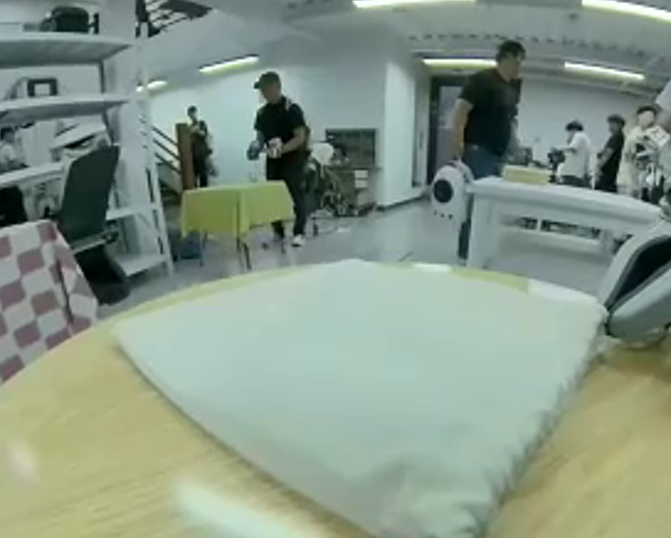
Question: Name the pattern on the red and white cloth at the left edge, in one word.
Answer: Checkered

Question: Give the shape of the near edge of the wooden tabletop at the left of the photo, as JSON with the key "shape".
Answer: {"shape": "curved"}

Question: Calculate the distance from the surface at x=622, y=349 to the spot at pixel x=368, y=386. Use m.
Answer: I'd say 0.203 m.

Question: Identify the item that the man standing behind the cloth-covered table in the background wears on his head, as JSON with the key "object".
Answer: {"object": "cap"}

Question: How much larger is the depth of the surface at x=425, y=127 than that of the spot at pixel x=368, y=386? Use m.
Answer: That's about 6.059 m.

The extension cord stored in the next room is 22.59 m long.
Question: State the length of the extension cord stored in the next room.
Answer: 22.59 m

